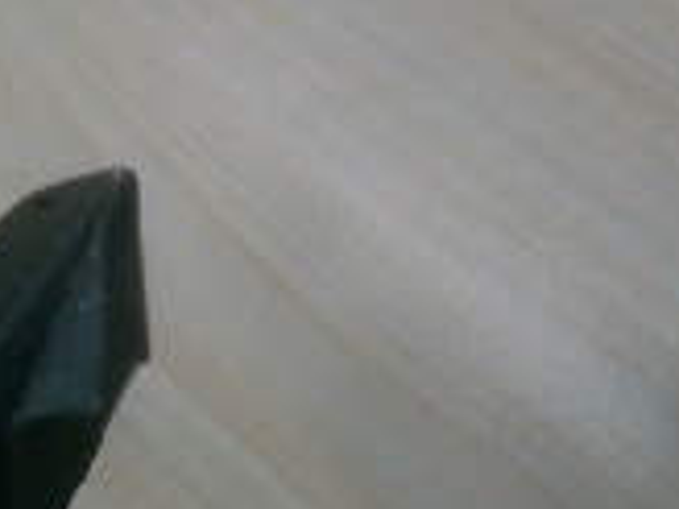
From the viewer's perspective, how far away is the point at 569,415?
130mm

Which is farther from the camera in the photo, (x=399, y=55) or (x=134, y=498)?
(x=399, y=55)

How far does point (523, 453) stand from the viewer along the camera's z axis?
0.129 meters

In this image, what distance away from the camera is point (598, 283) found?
0.447ft

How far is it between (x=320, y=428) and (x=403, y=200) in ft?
0.123

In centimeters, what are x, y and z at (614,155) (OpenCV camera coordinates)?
(4.5, -1.6, 14.3)

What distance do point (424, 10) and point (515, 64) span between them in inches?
0.77

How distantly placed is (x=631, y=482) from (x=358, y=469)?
0.038 metres

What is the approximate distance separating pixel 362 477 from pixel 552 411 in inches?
1.13

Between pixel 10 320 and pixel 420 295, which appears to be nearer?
pixel 10 320

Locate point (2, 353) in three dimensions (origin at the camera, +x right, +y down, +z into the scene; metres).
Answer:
(-0.025, 0.007, 0.069)

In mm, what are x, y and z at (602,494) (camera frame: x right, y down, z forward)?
(37, 33, 126)

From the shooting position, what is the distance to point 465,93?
0.150 metres

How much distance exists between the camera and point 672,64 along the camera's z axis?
0.147 metres

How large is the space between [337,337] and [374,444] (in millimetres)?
17

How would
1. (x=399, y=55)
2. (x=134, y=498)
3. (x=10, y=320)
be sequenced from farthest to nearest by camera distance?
(x=399, y=55) → (x=134, y=498) → (x=10, y=320)

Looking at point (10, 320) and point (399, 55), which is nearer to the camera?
point (10, 320)

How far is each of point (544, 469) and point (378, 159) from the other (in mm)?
54

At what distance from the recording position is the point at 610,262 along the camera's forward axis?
13.7 cm

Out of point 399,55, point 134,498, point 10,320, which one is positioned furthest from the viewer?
point 399,55

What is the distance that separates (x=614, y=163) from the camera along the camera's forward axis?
0.467ft

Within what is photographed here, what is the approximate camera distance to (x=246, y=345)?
5.50 inches

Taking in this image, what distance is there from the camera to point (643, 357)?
13.2 cm
